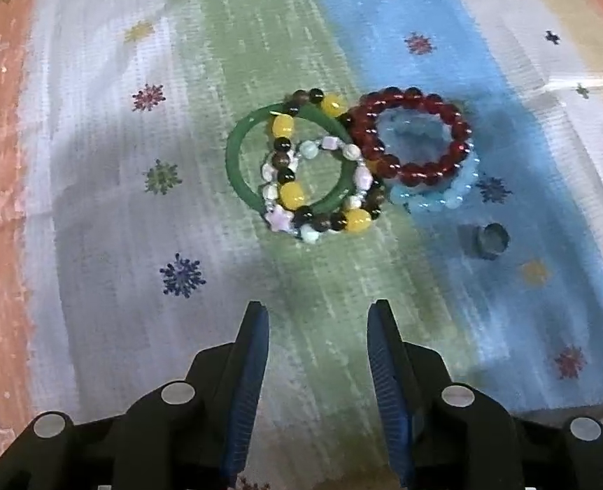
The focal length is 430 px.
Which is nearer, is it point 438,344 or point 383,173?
point 438,344

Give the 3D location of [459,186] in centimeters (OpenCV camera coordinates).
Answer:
(9.5, -3.4, 24.5)

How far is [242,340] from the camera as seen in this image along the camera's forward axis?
102 mm

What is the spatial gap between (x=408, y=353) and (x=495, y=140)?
21.4 centimetres

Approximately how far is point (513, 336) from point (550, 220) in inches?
3.23

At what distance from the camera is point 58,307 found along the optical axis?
0.658 feet

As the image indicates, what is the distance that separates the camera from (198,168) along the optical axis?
9.27 inches

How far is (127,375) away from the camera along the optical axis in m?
0.195

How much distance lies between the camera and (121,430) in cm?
6.9

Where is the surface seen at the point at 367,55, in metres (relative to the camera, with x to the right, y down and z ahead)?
(0.045, -0.129, 0.270)

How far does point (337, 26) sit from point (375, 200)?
0.138 m

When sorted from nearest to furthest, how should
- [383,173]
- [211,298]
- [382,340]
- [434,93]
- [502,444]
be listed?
[502,444] → [382,340] → [211,298] → [383,173] → [434,93]

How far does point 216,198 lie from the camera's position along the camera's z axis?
0.757ft

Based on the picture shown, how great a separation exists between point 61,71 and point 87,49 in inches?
0.97

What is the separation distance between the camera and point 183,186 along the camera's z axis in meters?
0.231

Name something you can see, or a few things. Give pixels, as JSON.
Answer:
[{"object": "small ring", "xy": [485, 240]}, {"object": "yellow-and-dark bead bracelet", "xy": [287, 192]}, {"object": "green bangle", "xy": [233, 170]}, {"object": "light blue bracelet", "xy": [440, 200]}, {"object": "red bracelet", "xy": [415, 138]}]

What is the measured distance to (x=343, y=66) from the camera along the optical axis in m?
0.266

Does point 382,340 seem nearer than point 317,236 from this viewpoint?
Yes
